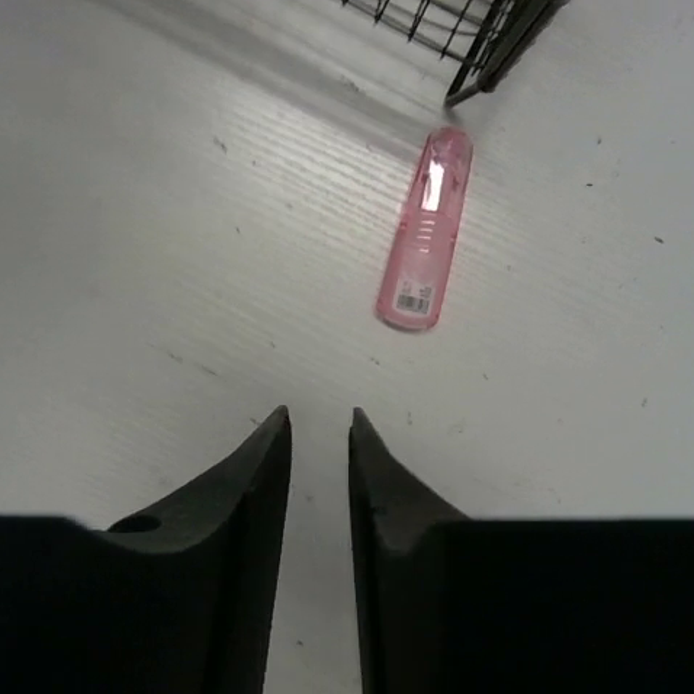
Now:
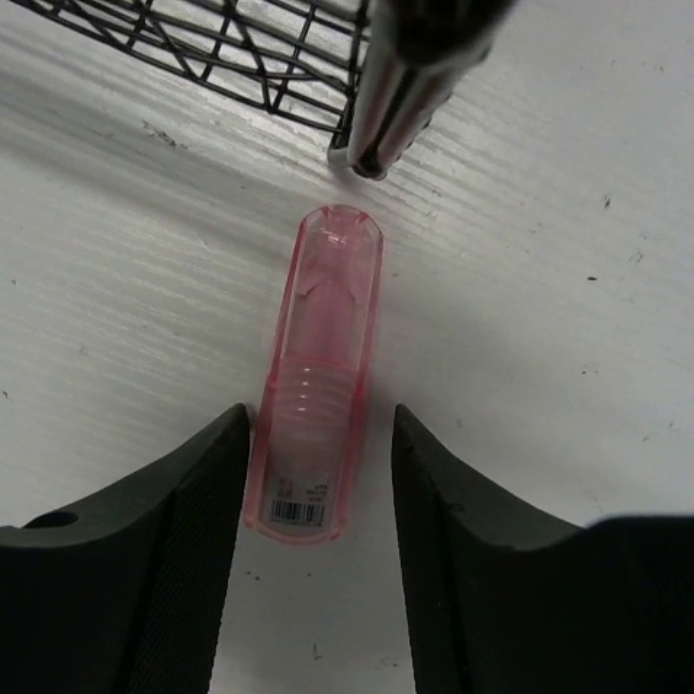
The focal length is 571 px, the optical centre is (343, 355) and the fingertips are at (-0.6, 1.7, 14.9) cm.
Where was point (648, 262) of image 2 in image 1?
[621, 178]
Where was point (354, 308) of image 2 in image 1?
[455, 184]
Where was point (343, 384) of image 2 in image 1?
[445, 226]
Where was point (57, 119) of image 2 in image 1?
[293, 70]
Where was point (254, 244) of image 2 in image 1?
[396, 151]
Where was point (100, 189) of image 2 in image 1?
[312, 112]
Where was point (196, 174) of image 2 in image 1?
[368, 108]
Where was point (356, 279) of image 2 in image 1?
[457, 169]
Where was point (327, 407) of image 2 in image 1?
[435, 239]
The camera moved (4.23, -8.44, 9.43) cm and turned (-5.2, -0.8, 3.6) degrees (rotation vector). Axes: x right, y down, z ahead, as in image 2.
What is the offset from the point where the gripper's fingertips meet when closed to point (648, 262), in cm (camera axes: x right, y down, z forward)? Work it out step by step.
In image 1: (621, 178)
Lens distortion: small
With the camera's turn undone = (621, 178) rotated by (5.2, 0.8, -3.6) degrees = (627, 100)
Parallax in y = 100 - 262 = -162 px
Pixels from centre = 100 - 355 = -255 px
Depth = (focal length * move down - pixels from centre * move ahead) / parallax = (571 * (-8.44) - (-255) * 9.43) / (-162) = (-4819.24 - (-2404.65)) / (-162) = -2414.59 / (-162) = 14.9 cm
Right of the camera ≈ 8.1 cm
Down from the camera ≈ -2.5 cm
From the fingertips = (right, down, depth) - fingertips = (8.1, -2.5, 14.9) - (-0.6, 1.7, 14.9) = (8.7, -4.2, 0.0) cm
If I closed now, would that point be between the fingertips? no
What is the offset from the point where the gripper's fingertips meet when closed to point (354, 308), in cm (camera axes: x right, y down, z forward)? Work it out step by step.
In image 1: (455, 184)
Lens distortion: small
With the camera's turn undone = (455, 184) rotated by (5.2, 0.8, -3.6) degrees = (454, 118)
Parallax in y = 118 - 308 = -190 px
Pixels from centre = 118 - 355 = -237 px
Depth = (focal length * move down - pixels from centre * move ahead) / parallax = (571 * (-8.44) - (-237) * 9.43) / (-190) = (-4819.24 - (-2234.91)) / (-190) = -2584.33 / (-190) = 13.6 cm
Right of the camera = (x - centre x) * depth / focal length = (354 - 343) * 13.6 / 571 = 0.3 cm
Down from the camera = (y - centre y) * depth / focal length = (308 - 355) * 13.6 / 571 = -1.1 cm
From the fingertips = (right, down, depth) - fingertips = (0.3, -1.1, 13.6) - (-0.6, 1.7, 14.9) = (0.9, -2.8, -1.3) cm
If I closed now, would that point be between the fingertips? no
